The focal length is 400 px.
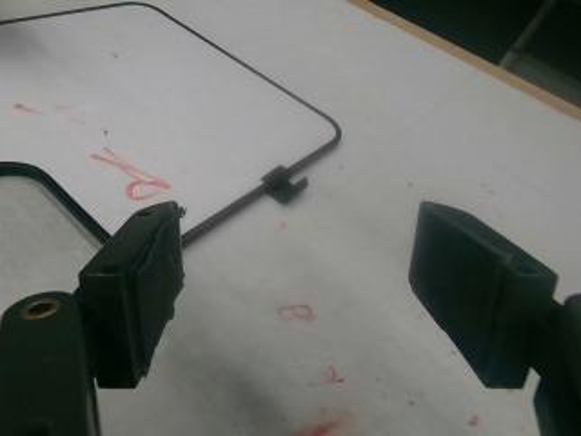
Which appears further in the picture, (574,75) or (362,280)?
(574,75)

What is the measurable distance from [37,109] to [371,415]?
0.681 feet

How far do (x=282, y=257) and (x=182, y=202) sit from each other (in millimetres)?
51

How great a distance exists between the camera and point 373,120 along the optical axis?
10.91 inches

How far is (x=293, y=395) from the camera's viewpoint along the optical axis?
137mm

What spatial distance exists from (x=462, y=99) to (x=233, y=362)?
0.979 feet

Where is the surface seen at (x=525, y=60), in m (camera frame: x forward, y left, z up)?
(1.467, -0.845, 0.567)

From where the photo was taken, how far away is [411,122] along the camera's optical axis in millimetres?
288

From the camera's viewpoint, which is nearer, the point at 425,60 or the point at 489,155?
the point at 489,155

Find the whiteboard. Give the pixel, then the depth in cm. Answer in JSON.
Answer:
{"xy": [155, 82], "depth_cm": 23.5}

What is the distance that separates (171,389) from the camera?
127 mm

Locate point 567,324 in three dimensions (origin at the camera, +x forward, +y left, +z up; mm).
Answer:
(67, -45, -17)

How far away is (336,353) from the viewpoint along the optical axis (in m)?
0.152

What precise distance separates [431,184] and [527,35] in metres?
1.514

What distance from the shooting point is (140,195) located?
0.568 ft

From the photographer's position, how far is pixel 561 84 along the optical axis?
1434 millimetres

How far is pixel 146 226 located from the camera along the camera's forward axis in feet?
0.274

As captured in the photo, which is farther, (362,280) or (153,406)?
(362,280)

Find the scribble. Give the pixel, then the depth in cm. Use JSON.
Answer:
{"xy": [131, 178], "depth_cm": 17.8}
